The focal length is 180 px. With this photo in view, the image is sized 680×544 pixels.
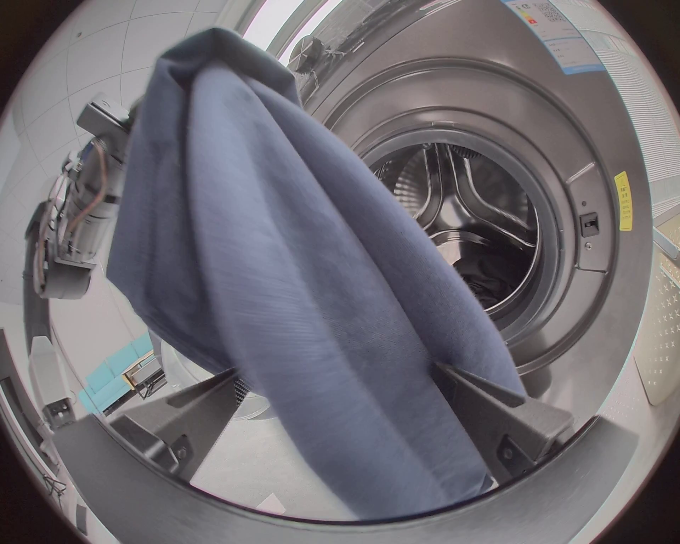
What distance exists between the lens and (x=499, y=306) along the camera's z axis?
238mm

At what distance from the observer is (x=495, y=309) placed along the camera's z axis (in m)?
0.24

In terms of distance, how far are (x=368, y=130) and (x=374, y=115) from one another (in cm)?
2.1

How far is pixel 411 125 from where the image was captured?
0.548 ft

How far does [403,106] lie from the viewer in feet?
0.52

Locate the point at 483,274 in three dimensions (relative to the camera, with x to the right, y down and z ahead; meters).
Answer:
(0.274, 0.007, 0.300)

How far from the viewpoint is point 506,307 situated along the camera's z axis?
223mm

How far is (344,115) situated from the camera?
0.658 ft

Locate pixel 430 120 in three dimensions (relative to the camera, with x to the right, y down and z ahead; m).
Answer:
(0.097, -0.162, 0.152)

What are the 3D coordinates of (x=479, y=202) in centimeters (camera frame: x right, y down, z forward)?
(34.5, -17.1, 37.6)

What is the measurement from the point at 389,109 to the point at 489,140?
116mm

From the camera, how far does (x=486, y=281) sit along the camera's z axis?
0.30m

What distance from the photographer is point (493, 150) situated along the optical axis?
5.03 inches

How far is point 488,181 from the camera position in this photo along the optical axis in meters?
0.34
